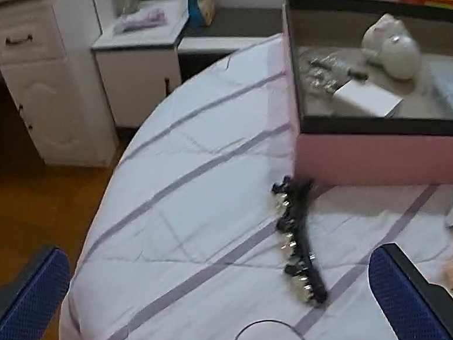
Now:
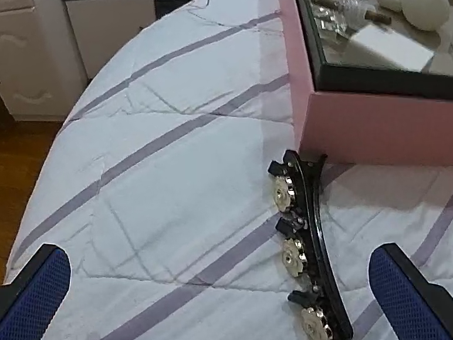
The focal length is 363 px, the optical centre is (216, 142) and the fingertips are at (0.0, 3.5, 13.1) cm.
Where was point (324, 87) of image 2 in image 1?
[310, 131]
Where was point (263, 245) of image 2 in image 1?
[267, 239]
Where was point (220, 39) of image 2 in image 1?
[238, 96]
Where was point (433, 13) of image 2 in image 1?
[406, 65]
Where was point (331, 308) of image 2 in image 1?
[312, 277]
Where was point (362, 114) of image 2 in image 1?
[336, 148]
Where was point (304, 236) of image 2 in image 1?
[294, 231]
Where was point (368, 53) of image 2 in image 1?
[347, 104]
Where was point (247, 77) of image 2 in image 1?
[258, 125]
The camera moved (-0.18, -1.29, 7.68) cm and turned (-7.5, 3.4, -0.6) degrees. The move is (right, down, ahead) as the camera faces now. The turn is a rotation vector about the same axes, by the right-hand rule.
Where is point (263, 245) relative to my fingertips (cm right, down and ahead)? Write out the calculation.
In image 1: (267, 239)
Lens distortion: small
Corrected for the turn = (267, 239) rotated by (7.5, -3.4, 0.6) degrees = (243, 189)
Shift in y = 189 − 245 = -56 px
Pixels from centre = 189 − 142 = 47 px
Depth = (focal length × move down − pixels from centre × move ahead) ÷ shift = (363 × (-1.29) − 47 × 7.68) ÷ (-56) = (-468.27 − 360.96) ÷ (-56) = -829.23 ÷ (-56) = 14.8 cm
Right of the camera ≈ 2.0 cm
Down from the camera ≈ 4.4 cm
Offset = (right, down, depth) − fingertips = (2.0, 4.4, 14.8) − (0.0, 3.5, 13.1) = (2.0, 0.9, 1.7) cm
Between the fingers? maybe
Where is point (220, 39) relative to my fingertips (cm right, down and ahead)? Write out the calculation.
In image 1: (238, 96)
Lens distortion: small
Corrected for the turn = (238, 96) rotated by (7.5, -3.4, 0.6) degrees = (217, 47)
Shift in y = 47 − 39 = 8 px, too small to triangulate
Estimated depth ≈ 25.3 cm
Right of the camera ≈ 0.3 cm
Down from the camera ≈ -7.4 cm
Offset = (right, down, depth) − fingertips = (0.3, -7.4, 25.3) − (0.0, 3.5, 13.1) = (0.3, -10.9, 12.2) cm
Between the fingers? no
